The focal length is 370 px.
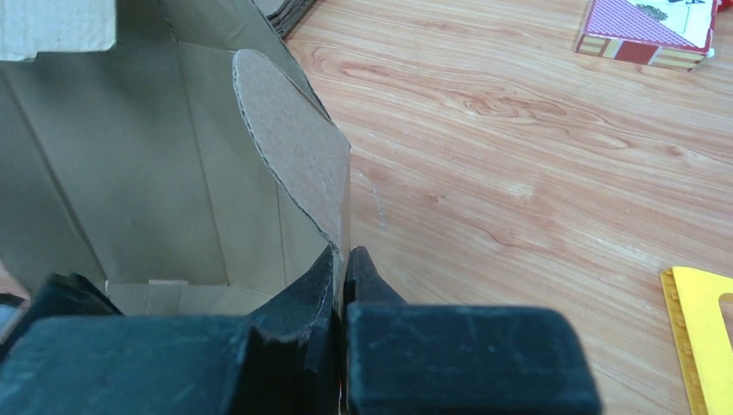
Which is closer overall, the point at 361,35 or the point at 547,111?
the point at 547,111

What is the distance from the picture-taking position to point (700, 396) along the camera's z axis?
205 millimetres

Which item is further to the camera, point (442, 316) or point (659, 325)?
point (659, 325)

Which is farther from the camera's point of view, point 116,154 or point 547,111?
point 547,111

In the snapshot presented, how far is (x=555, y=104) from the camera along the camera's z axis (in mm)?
311

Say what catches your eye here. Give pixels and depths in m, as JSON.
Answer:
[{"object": "box", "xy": [130, 173], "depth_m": 0.208}]

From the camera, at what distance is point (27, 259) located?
21.9 cm

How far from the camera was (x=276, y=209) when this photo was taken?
0.212 metres

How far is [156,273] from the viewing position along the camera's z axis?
26.3cm

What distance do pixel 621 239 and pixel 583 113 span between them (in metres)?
0.109

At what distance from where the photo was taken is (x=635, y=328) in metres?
0.232

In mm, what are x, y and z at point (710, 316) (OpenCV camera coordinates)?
(202, 65, 214)

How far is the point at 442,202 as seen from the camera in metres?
0.290

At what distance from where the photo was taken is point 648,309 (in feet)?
0.771

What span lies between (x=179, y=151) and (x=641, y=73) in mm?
362

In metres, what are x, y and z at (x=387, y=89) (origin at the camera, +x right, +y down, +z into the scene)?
(0.023, -0.109, 0.348)

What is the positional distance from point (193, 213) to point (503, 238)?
0.212m

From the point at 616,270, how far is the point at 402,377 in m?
0.277
